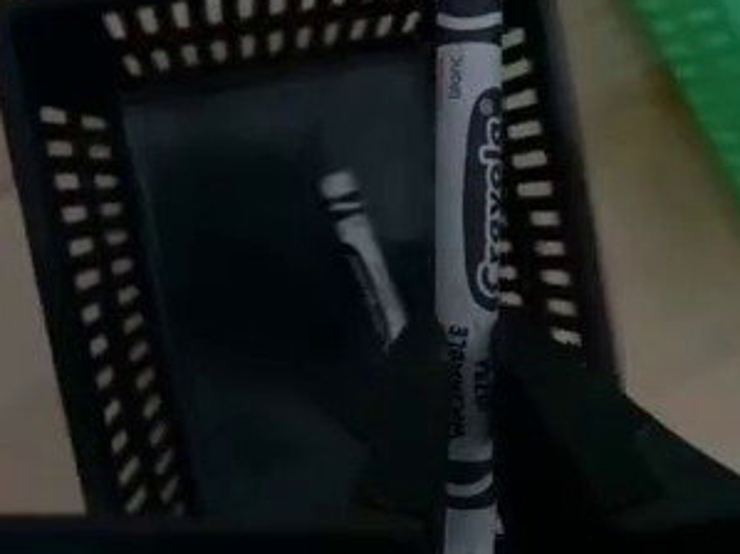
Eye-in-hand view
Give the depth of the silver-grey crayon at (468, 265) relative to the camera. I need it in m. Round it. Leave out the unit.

0.11

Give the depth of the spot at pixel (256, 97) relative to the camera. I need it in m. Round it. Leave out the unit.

0.20

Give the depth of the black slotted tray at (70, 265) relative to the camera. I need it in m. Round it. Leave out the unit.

0.16

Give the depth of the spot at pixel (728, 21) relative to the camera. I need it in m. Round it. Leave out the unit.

0.17

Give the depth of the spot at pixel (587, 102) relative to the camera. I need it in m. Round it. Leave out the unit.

0.22

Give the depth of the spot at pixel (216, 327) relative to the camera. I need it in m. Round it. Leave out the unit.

0.21

